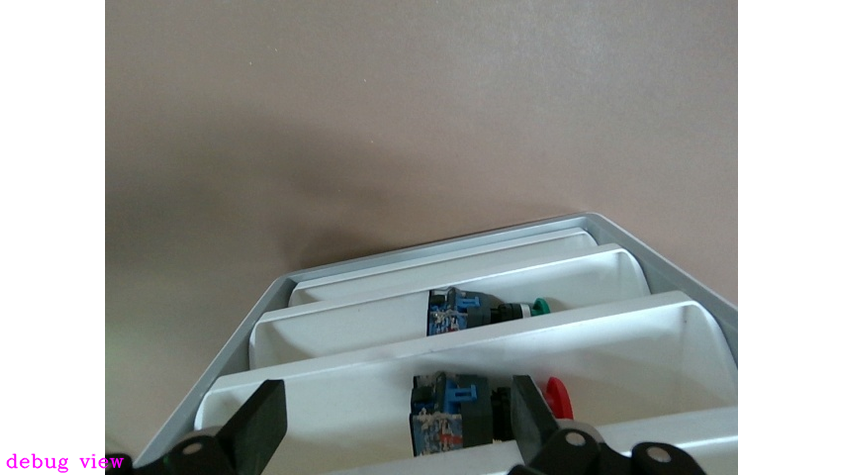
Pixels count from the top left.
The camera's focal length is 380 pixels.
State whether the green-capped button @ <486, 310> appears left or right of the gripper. right
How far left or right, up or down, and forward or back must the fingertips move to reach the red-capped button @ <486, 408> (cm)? right by 3.9, down by 1.5 and forward by 1.0
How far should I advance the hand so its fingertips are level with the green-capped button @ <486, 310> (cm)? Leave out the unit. 7.1
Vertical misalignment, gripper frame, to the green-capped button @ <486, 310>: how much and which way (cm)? up by 1.4
